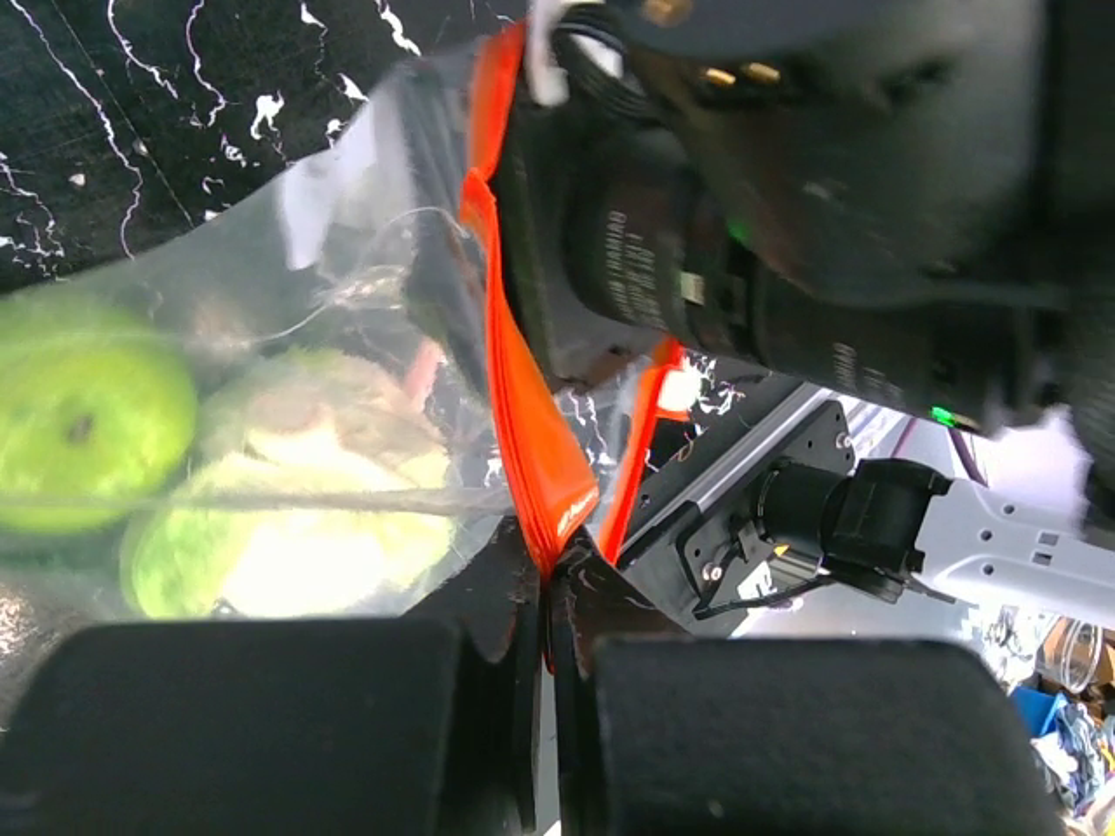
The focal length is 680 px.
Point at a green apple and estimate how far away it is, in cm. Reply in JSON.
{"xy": [98, 396], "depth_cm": 27.9}
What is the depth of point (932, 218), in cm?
8.6
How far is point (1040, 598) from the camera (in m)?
0.34
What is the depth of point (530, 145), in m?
0.16
